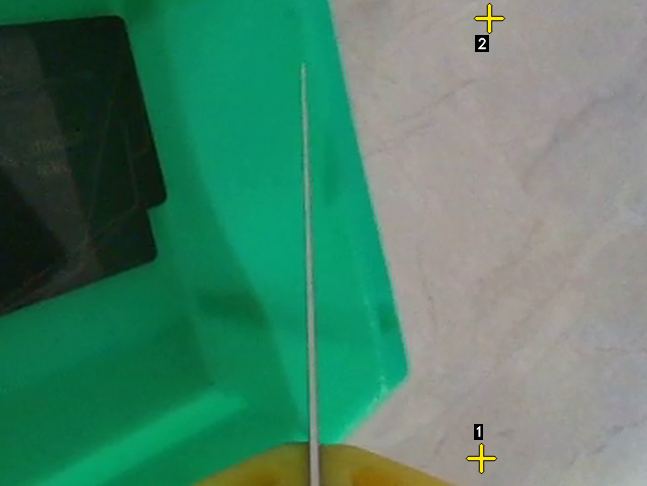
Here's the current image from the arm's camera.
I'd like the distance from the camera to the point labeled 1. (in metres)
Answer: 0.324
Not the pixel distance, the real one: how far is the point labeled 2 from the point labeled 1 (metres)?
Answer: 0.204
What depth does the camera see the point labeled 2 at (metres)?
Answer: 0.324
